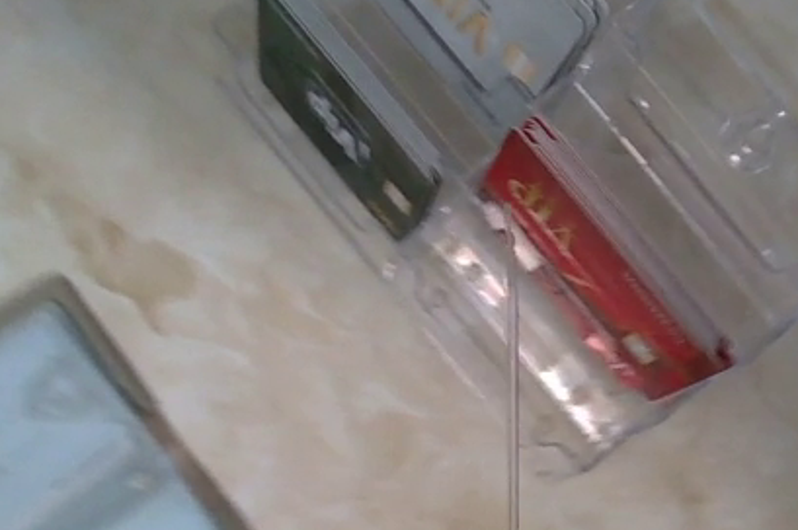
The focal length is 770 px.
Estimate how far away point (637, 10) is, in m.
0.211
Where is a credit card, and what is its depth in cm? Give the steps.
Location: (313, 75)
Edges: (258, 5), (428, 211)
Size in pixels = √((428 - 258)² + (211 - 5)²) = 267 px
True size ≈ 8.6 cm
Depth = focal length · true size / size in pixels = 770 · 8.6 / 267 = 24.8 cm
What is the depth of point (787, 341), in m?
0.310
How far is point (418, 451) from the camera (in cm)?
28.0
